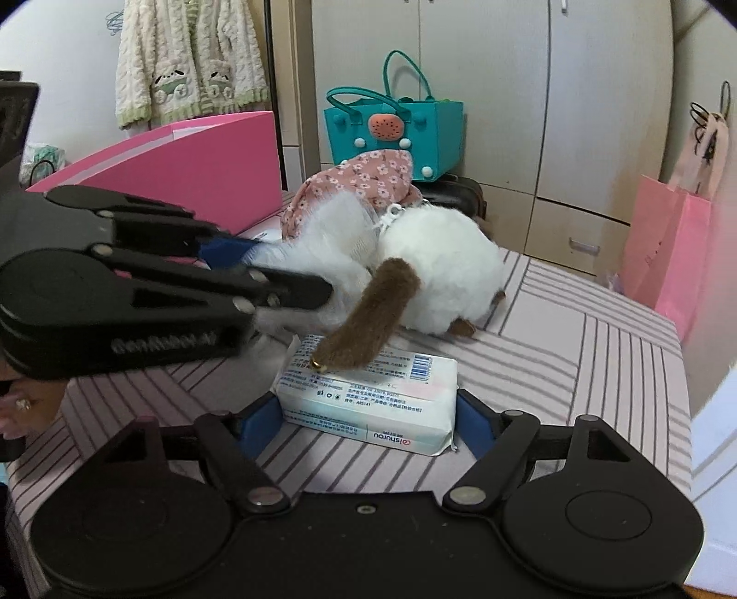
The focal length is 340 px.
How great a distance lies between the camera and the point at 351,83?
2.851 feet

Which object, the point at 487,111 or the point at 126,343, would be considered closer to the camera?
the point at 126,343

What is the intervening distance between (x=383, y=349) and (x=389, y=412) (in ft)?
0.106

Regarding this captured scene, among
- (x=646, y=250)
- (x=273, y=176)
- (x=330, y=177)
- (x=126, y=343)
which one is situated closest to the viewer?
(x=126, y=343)

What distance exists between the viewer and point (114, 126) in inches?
44.10

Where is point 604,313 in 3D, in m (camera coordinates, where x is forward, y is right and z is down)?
(0.220, 0.187, -0.006)

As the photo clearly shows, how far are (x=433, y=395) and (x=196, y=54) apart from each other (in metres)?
1.304

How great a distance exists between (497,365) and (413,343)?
0.167 feet

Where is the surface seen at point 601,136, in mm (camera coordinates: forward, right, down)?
(637, 617, -478)

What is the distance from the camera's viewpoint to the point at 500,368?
182 mm

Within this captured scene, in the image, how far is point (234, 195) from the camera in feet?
0.968

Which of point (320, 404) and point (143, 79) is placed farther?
point (143, 79)

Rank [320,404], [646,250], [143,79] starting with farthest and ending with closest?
[143,79] → [646,250] → [320,404]

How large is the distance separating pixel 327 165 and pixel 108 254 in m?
1.130

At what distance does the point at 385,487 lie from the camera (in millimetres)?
132

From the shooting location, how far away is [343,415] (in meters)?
0.131

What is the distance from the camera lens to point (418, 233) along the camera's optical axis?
0.554ft

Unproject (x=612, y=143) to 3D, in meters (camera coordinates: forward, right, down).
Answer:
(0.631, 0.649, -0.461)

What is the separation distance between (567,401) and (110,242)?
9.00 inches

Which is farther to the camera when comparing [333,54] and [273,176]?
[333,54]

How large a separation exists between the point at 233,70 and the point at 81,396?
1.259 metres

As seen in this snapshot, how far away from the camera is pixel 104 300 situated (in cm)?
7.4

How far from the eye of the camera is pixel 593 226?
79.4 cm
